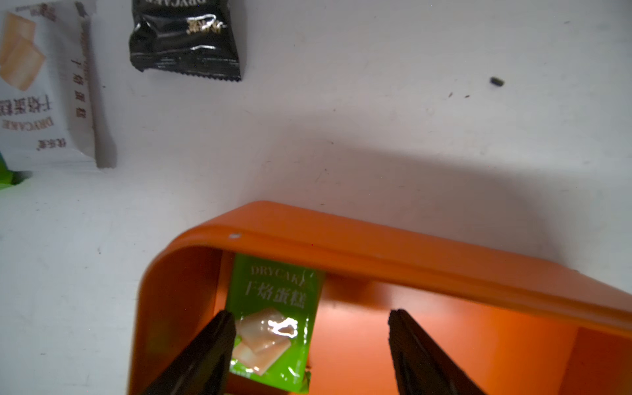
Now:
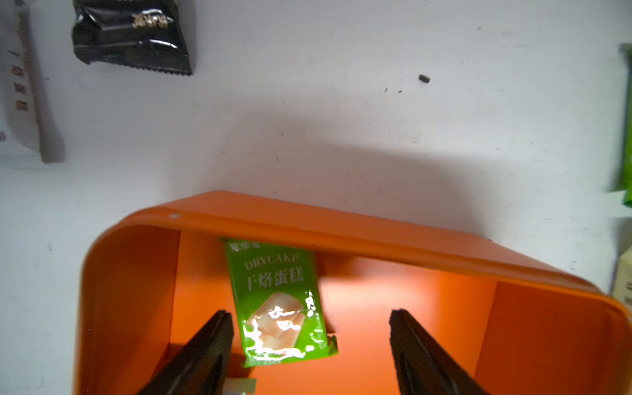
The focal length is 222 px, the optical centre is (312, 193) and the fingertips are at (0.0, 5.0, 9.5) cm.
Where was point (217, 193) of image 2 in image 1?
[261, 204]
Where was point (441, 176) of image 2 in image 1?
[512, 192]
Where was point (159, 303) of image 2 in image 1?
[201, 318]
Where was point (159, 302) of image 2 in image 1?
[201, 317]
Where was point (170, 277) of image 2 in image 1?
[213, 292]
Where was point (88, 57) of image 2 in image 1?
[142, 65]
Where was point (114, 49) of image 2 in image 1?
[167, 56]
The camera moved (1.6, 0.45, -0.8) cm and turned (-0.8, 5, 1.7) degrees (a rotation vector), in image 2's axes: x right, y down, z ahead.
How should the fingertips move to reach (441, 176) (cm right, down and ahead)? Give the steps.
Match in image 1: (512, 192)
Lens distortion: small
Without the rotation = (512, 192) rotated by (0.8, -5, -1.7) degrees = (479, 184)
Shift in x = 479 − 441 = 38 px
Pixels from centre = 479 − 312 = 167 px
Depth = (focal length × move right − pixels from centre × move ahead) ÷ shift = (222 × 1.6 − 167 × (-0.8)) ÷ 38 = (355.2 − (-133.6)) ÷ 38 = 488.8 ÷ 38 = 12.9 cm
Right of the camera = (x − centre x) × depth ÷ focal length = (441 − 312) × 12.9 ÷ 222 = 7.5 cm
Down from the camera = (y − centre y) × depth ÷ focal length = (176 − 193) × 12.9 ÷ 222 = -1.0 cm
Offset = (right, down, depth) − fingertips = (7.5, -1.0, 12.9) − (0.0, 5.0, 9.5) = (7.5, -6.0, 3.4) cm
Would the fingertips close on that exact spot? no
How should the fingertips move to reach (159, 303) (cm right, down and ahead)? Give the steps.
Match in image 1: (201, 318)
Lens distortion: small
Without the rotation = (201, 318) rotated by (0.8, -5, -1.7) degrees = (181, 324)
Shift in x = 181 − 159 = 22 px
Pixels from centre = 181 − 312 = -131 px
Depth = (focal length × move right − pixels from centre × move ahead) ÷ shift = (222 × 1.6 − (-131) × (-0.8)) ÷ 22 = (355.2 − 104.8) ÷ 22 = 250.4 ÷ 22 = 11.4 cm
Right of the camera ≈ -7.9 cm
Down from the camera ≈ 5.3 cm
Offset = (right, down, depth) − fingertips = (-7.9, 5.3, 11.4) − (0.0, 5.0, 9.5) = (-7.9, 0.3, 1.9) cm
Would the fingertips close on that exact spot? no
